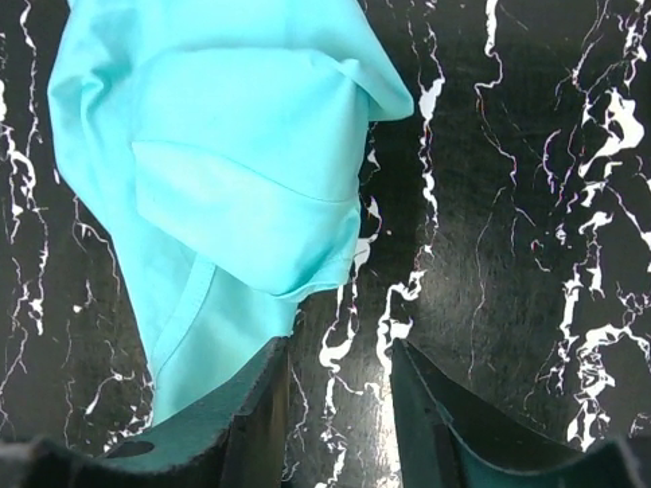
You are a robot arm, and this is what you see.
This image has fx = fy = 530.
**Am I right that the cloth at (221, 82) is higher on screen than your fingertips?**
yes

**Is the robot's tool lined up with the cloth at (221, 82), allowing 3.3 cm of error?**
no

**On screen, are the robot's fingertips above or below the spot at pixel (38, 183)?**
below

